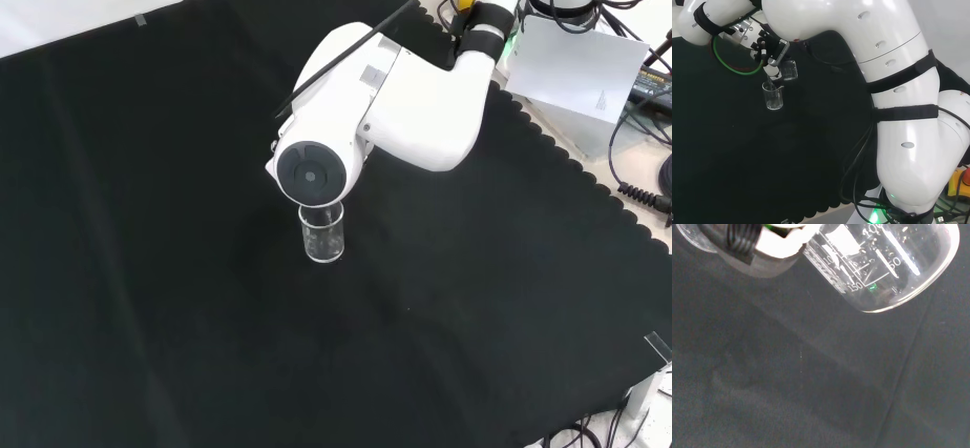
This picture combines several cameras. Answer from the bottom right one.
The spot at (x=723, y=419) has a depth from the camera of 254 mm.
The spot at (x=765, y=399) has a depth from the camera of 277 mm.
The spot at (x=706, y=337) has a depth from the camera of 245 mm.
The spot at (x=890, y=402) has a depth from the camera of 380 mm.
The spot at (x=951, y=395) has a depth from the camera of 463 mm.
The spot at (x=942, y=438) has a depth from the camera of 449 mm.
